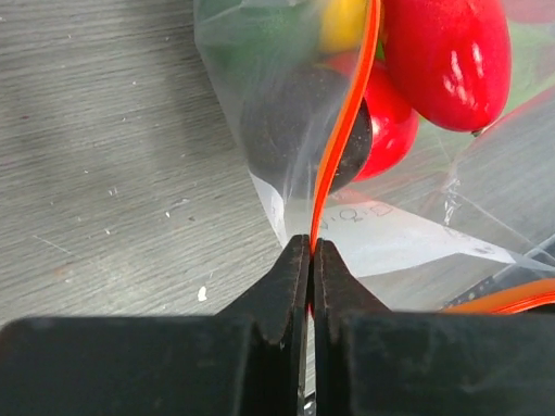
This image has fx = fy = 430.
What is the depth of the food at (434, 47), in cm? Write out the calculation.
Physical size ≈ 6.5 cm
Edges: (383, 47), (509, 47)
Size in pixels = 509 - 383 = 126 px
Distance from the camera = focal length * physical size / size in pixels = 430 * 6.5 / 126 = 22.2 cm
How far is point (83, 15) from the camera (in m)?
0.223
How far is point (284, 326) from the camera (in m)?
0.073
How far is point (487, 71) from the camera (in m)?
0.212
